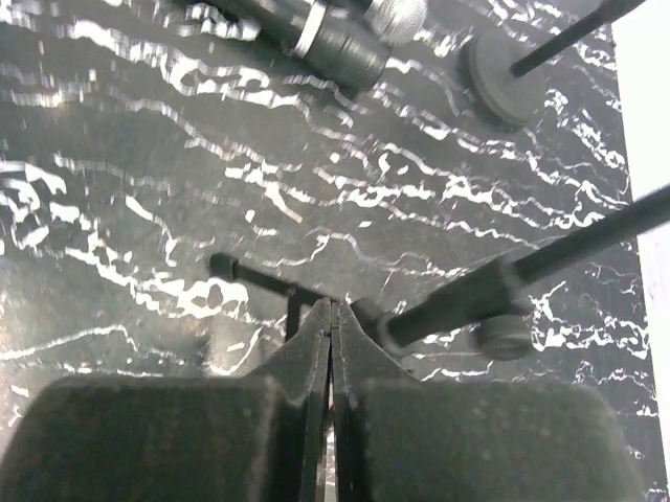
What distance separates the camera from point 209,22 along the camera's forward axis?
30.8 centimetres

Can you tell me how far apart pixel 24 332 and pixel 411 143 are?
321mm

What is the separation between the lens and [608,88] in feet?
1.907

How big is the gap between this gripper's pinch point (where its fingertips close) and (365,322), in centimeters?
4.7

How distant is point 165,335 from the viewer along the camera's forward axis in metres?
0.250

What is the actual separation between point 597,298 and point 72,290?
505mm

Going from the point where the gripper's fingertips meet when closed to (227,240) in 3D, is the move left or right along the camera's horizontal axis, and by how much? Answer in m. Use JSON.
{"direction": "left", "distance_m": 0.072}

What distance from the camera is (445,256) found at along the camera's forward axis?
1.209ft

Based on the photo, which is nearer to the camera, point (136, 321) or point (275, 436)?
point (275, 436)

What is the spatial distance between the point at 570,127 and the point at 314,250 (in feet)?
1.322

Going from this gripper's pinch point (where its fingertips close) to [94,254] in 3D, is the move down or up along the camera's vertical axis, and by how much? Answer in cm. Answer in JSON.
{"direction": "up", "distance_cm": 2.0}

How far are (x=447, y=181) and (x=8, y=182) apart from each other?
0.334m

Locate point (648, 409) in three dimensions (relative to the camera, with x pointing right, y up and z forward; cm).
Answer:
(35.9, -17.7, 46.5)

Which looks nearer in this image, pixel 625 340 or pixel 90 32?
pixel 90 32

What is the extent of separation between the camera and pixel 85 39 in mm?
264

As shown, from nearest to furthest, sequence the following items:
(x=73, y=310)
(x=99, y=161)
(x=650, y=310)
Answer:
(x=73, y=310), (x=99, y=161), (x=650, y=310)

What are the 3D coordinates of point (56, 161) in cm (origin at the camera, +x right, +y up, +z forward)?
(-16.7, 5.6, 24.2)

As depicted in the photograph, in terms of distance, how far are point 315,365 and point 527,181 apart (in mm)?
432

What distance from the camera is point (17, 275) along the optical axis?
0.222 meters

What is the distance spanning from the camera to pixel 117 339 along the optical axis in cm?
23.8

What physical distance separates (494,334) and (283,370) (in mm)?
87

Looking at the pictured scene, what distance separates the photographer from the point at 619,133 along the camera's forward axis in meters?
0.567

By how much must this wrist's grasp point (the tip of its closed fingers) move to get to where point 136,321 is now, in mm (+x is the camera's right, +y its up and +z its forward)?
(-118, -20, 95)

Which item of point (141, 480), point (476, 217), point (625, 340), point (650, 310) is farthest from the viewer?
point (650, 310)

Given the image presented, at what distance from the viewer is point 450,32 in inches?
17.31

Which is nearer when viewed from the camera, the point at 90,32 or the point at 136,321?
the point at 136,321

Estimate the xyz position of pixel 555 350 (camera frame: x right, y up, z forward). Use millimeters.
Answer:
(222, -97, 411)
